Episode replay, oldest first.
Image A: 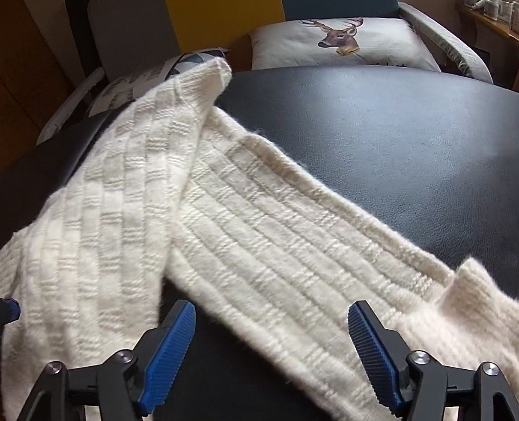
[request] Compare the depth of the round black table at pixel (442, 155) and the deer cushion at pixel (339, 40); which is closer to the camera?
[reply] The round black table.
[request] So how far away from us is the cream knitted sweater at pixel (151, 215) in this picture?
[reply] About 19.8 centimetres.
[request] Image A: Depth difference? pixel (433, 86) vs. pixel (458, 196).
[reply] About 11.4 centimetres.
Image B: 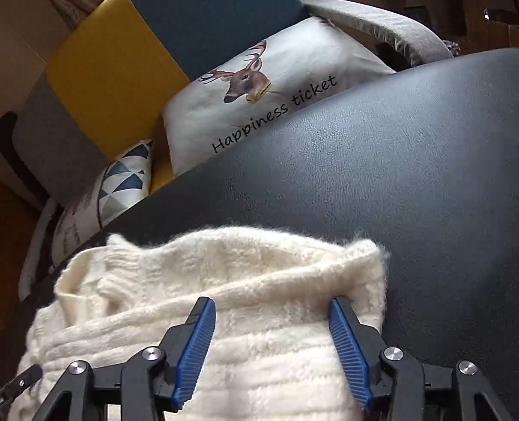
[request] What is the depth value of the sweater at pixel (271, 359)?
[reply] About 11.1 centimetres.
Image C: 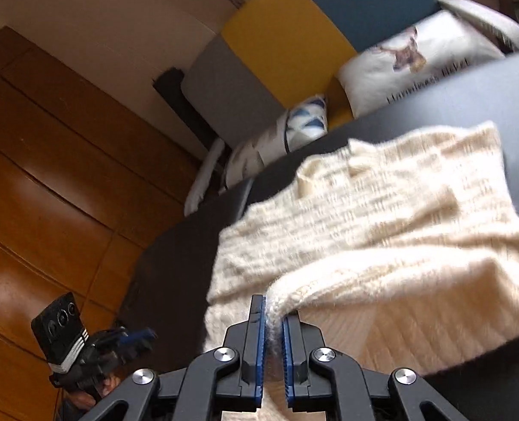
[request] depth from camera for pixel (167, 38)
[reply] About 104.2 centimetres.
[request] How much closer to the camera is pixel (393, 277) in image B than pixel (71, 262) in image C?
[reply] 90.5 centimetres.
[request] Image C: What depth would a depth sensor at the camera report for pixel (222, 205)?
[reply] About 67.6 centimetres.
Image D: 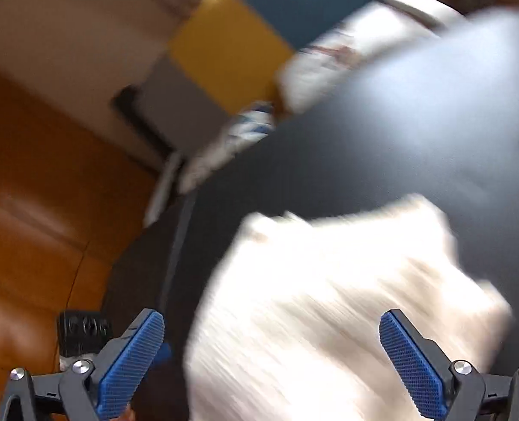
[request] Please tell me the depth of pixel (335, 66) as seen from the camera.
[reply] About 63.0 centimetres.
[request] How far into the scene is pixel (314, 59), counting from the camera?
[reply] About 68.1 centimetres.
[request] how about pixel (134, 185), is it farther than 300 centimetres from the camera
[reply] No.
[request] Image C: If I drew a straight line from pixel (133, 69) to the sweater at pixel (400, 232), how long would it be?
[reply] About 153.4 centimetres.
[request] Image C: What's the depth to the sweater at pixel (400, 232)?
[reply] About 23.1 centimetres.
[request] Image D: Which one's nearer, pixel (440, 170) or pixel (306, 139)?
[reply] Pixel (440, 170).
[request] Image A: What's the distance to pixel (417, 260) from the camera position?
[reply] About 16.1 centimetres.
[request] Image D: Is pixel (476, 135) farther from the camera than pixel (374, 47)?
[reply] No.
